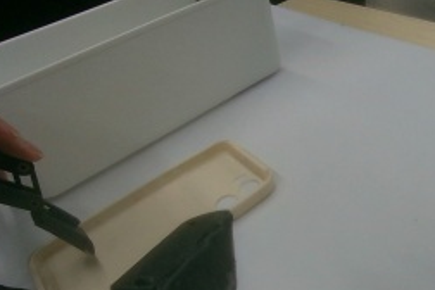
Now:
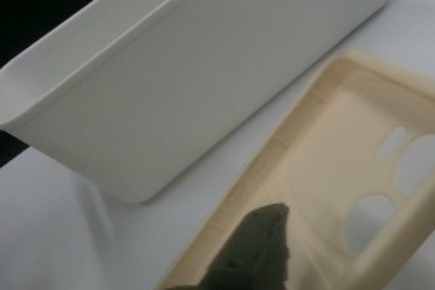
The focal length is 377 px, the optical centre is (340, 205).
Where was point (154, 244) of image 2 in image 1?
hidden
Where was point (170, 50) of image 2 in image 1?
[98, 78]
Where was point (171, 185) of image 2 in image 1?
[79, 186]
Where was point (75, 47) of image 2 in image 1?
[5, 64]
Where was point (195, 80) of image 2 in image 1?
[116, 103]
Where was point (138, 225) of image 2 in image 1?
hidden
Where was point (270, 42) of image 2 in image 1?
[181, 84]
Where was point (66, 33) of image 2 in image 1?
out of view
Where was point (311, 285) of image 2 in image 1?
hidden
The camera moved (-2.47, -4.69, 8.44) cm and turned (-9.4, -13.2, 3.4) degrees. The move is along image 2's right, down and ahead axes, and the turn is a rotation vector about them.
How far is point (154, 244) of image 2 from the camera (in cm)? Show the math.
Same point in image 1: hidden, so can't triangulate
Depth by eye ~ 24.3 cm
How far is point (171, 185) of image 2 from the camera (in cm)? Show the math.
Same point in image 1: (79, 186)
Lens distortion: small
With the camera's turn undone = (79, 186) rotated by (9.4, 13.2, -3.4) degrees = (186, 140)
Disparity in y = 140 - 185 = -45 px
Pixels from centre = 140 - 205 = -65 px
Depth = (focal length * move down - pixels from centre * move ahead) / disparity = (377 * (-4.69) - (-65) * 8.44) / (-45) = (-1768.13 - (-548.6)) / (-45) = -1219.53 / (-45) = 27.1 cm
